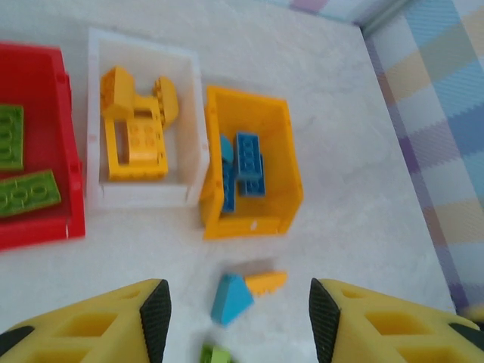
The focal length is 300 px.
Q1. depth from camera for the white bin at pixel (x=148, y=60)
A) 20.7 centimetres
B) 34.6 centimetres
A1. B

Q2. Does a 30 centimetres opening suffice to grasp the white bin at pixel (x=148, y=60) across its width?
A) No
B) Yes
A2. B

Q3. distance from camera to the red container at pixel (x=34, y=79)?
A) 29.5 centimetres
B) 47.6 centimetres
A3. A

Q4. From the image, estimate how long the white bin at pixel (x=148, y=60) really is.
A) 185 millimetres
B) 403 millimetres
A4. A

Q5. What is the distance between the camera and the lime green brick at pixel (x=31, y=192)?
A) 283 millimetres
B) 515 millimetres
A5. A

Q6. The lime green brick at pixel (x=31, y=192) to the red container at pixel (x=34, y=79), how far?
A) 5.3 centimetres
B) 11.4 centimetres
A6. B

